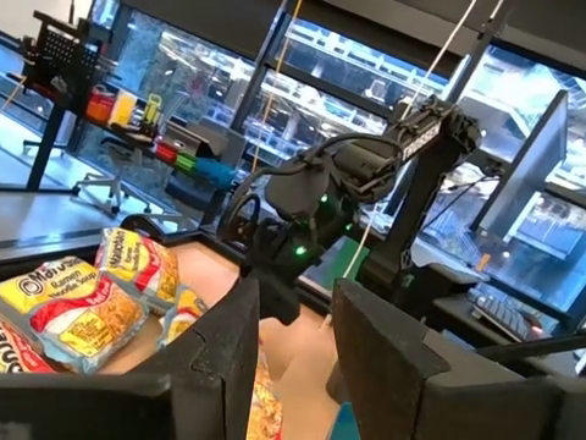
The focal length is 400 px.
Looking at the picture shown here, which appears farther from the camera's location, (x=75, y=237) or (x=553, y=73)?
(x=553, y=73)

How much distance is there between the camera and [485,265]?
3.064 m

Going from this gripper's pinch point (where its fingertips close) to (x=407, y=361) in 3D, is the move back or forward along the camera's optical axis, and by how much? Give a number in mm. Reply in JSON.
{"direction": "back", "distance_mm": 45}

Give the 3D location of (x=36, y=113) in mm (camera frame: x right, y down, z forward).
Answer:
(-2448, -1020, 3546)

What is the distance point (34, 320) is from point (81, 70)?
2103mm

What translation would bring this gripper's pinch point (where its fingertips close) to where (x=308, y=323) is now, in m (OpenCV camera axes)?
(0.025, 0.159, 0.581)

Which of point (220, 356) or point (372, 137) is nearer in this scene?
point (220, 356)

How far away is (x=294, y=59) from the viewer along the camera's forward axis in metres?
3.240

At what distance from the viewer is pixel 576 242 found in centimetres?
309.7

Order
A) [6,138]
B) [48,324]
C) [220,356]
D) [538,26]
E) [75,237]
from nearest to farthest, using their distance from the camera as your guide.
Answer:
[220,356] → [48,324] → [75,237] → [538,26] → [6,138]

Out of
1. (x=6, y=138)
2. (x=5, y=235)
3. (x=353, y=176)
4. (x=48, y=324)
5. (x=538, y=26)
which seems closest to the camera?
(x=48, y=324)

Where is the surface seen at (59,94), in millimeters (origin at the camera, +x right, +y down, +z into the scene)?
(-1280, -686, 2051)

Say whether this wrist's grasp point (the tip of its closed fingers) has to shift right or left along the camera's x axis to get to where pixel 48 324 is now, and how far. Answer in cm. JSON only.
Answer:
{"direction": "left", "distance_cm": 20.2}

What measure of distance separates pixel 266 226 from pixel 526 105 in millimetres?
3195

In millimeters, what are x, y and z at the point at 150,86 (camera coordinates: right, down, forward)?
(-1306, -1225, 3521)

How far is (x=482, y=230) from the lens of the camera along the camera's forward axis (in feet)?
3.616

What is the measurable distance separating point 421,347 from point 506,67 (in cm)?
350.3

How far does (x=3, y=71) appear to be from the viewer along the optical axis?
3569 mm

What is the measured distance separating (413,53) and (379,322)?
335.9cm

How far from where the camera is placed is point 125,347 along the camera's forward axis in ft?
1.286

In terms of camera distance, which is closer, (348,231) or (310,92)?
(348,231)

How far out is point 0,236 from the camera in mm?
1991

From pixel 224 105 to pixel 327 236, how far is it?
10.482 feet

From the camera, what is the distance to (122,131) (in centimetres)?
202.8

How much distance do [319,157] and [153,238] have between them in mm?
371

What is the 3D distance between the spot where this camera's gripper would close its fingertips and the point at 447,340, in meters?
0.046

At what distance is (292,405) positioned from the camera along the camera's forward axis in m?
0.448
